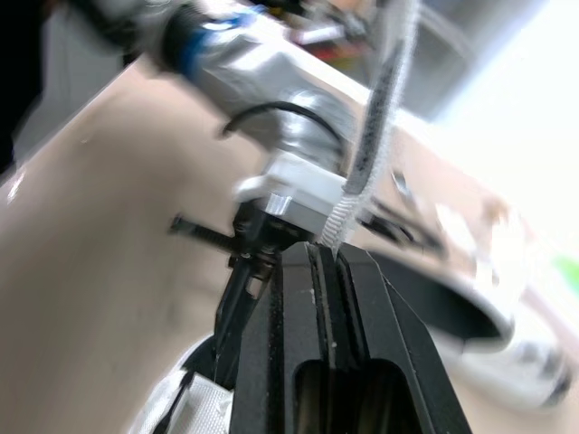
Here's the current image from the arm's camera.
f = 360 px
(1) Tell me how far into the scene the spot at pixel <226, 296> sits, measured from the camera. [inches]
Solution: Approx. 7.4 inches
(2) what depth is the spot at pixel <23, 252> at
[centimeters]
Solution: Approx. 19.8 centimeters
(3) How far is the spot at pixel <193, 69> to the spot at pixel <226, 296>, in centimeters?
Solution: Approx. 15.6 centimeters
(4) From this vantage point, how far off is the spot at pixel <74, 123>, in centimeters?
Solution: Approx. 27.9 centimeters
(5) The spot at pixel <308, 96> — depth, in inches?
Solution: Approx. 9.2 inches
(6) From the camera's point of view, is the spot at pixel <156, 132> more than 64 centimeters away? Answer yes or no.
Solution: No
